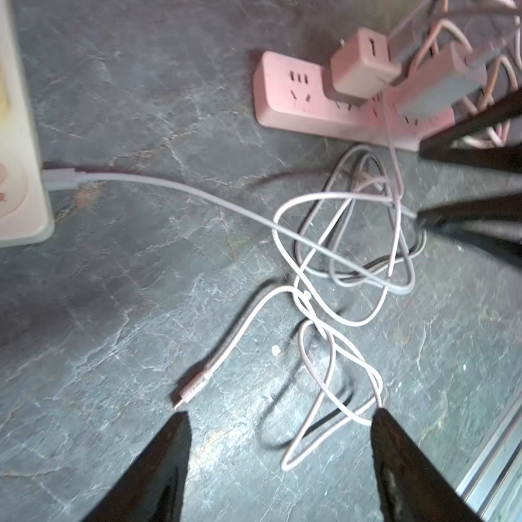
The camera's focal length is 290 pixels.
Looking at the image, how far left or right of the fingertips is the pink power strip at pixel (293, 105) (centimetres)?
1.0 centimeters to the right.
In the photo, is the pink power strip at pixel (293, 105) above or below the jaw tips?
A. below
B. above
B
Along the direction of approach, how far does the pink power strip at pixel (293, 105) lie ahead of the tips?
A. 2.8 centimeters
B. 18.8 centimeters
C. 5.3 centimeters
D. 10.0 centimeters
B
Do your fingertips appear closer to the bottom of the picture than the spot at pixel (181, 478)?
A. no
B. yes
A
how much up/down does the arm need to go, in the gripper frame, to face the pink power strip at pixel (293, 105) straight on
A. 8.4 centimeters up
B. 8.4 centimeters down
A
